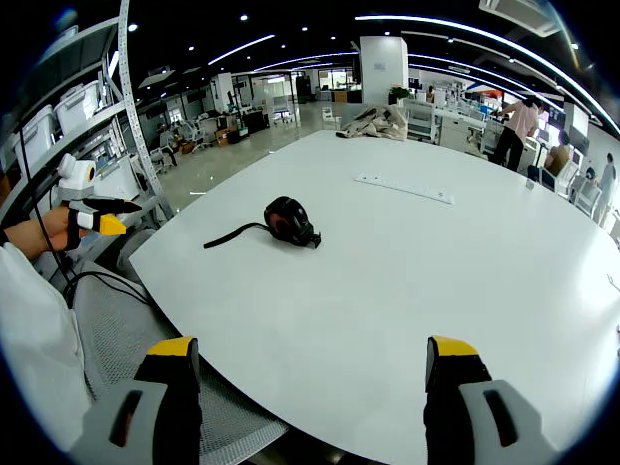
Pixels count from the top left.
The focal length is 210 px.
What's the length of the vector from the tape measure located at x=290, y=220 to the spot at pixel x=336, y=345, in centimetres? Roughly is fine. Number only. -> 22
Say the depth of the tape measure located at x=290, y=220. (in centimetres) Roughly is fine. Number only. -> 37
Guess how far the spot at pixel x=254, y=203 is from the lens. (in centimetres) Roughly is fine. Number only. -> 56
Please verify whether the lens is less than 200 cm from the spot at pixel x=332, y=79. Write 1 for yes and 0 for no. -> 0
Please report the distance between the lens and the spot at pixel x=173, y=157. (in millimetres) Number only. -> 3667
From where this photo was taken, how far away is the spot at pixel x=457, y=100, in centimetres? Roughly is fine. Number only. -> 361
